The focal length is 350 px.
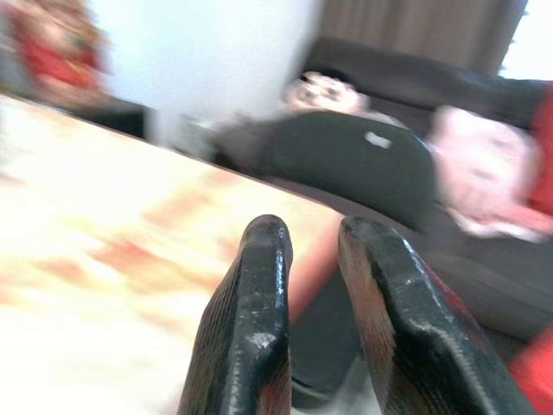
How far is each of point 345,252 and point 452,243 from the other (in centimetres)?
89.1

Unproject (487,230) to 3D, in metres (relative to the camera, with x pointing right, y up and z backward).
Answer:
(0.572, -0.068, -0.940)

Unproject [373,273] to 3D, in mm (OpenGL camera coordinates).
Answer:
(19, -13, -68)

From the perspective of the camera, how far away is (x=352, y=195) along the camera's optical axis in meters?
0.849

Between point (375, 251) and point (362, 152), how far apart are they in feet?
2.700

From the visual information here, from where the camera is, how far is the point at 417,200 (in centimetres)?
82.8

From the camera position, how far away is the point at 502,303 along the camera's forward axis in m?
0.820

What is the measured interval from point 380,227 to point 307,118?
866 millimetres

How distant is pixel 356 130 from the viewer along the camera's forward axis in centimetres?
88.0

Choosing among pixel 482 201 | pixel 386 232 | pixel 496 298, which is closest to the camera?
pixel 386 232

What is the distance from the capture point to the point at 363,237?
3.17 inches

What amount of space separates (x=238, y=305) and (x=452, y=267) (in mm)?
884

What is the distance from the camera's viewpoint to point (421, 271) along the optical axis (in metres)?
0.067

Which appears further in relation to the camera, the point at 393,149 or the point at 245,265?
the point at 393,149

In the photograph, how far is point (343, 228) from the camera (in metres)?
0.098

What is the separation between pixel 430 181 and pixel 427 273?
2.773ft

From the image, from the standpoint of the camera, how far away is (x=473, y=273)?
2.717ft

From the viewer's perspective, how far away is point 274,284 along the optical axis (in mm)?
64

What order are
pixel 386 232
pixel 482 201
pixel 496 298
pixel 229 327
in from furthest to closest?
pixel 482 201 > pixel 496 298 > pixel 386 232 > pixel 229 327

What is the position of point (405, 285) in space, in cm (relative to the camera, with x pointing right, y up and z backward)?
(2.3, -1.4, -6.2)

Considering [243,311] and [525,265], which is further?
[525,265]

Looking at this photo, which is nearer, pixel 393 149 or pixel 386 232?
pixel 386 232

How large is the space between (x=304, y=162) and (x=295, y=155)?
31mm
